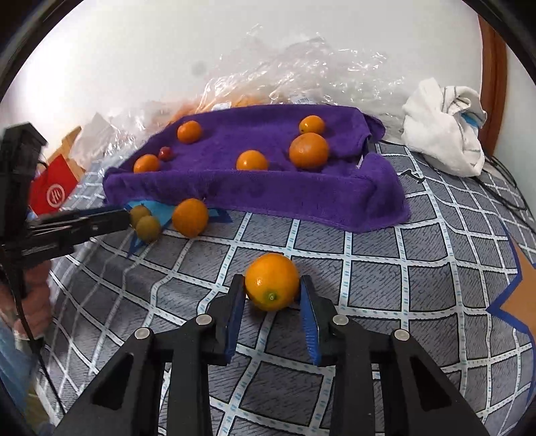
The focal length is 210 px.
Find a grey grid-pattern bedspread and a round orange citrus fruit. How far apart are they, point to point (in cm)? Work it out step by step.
Grey grid-pattern bedspread: at (385, 278), depth ≈ 11.8 cm
Round orange citrus fruit: at (271, 282), depth ≈ 10.2 cm
Offset across the image ≈ 7.5 cm
Depth offset = 11.8 − 10.2 = 1.6 cm
Distance = √(offset across the image² + depth offset²) = √(7.5² + 1.6²) = 7.7 cm
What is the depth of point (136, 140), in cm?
34.9
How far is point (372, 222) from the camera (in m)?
0.146
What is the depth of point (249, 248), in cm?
15.5
